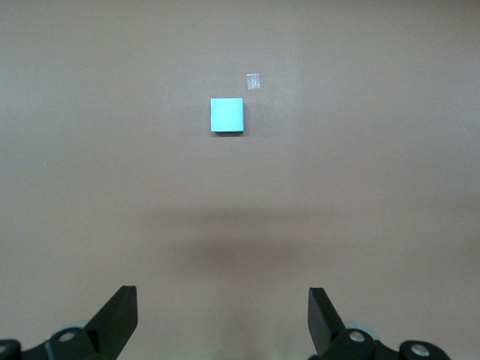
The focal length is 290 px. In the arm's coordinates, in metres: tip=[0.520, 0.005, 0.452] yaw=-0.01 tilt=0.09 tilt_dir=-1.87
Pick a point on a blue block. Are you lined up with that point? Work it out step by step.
Blue block: pixel (227, 110)
Going straight down, the gripper lands at: (242, 176)
Error right in the image ≈ -0.026 m
Error up in the image ≈ 0.131 m
Image right, in the arm's axes = (cos(yaw), sin(yaw)) = (cos(-0.01), sin(-0.01)) = (1.000, -0.010)
Image up, in the arm's axes = (-sin(yaw), cos(yaw)) = (0.010, 1.000)
Move = error right × image right + error up × image up = -0.026 × (1.000, -0.010) + 0.131 × (0.010, 1.000) = (-0.025, 0.131) m
Target = tip + move = (0.520, 0.005) + (-0.025, 0.131) = (0.495, 0.136) m
Distance to move = √((-0.025)² + 0.131²) = 0.133 m
Lined up (within 0.02 m)? 0.133 ≥ 0.02, so no
